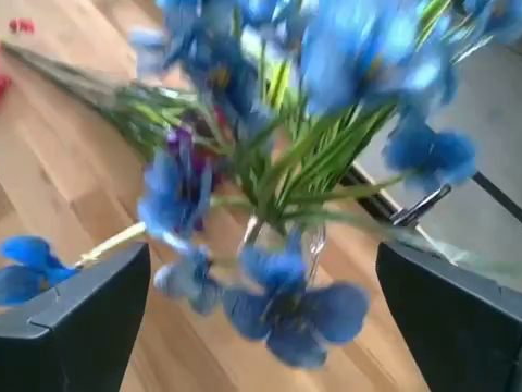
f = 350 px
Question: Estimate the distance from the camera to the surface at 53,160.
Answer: 374 mm

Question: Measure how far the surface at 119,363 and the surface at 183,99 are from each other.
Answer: 383 mm

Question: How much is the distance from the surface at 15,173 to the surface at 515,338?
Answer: 424 mm

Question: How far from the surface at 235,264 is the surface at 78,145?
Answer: 223 mm

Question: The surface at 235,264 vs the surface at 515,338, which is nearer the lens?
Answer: the surface at 515,338

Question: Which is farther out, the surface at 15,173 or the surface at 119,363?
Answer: the surface at 15,173

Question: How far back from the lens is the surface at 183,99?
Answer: 426 mm

